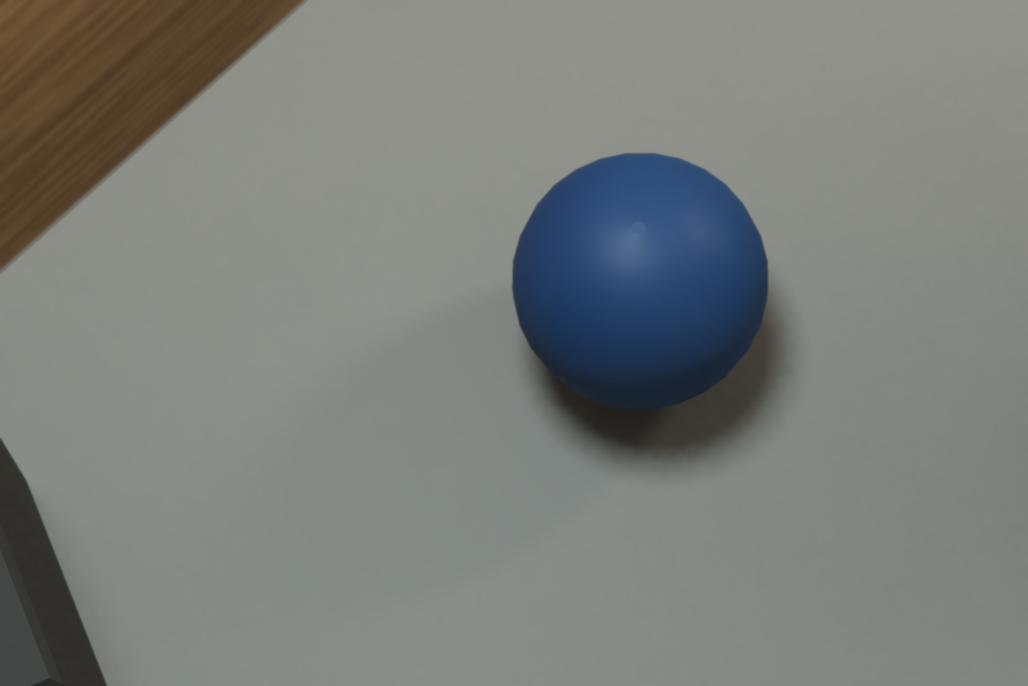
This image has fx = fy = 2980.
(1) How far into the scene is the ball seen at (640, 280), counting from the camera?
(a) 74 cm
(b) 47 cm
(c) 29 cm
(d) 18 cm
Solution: (a)
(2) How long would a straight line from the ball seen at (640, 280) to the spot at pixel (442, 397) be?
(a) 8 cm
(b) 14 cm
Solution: (a)
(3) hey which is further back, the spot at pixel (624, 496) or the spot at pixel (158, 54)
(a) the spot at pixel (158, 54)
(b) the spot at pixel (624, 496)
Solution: (a)
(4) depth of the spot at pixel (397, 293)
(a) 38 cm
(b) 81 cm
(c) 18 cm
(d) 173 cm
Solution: (b)
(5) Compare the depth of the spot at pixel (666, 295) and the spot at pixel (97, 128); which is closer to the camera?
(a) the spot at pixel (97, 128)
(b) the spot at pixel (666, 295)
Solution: (b)
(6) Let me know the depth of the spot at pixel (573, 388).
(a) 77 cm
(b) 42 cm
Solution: (a)
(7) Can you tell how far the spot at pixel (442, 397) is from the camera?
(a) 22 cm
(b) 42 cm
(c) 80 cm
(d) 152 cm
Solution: (c)
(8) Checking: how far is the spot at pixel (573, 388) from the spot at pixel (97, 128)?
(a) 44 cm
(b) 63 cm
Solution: (b)
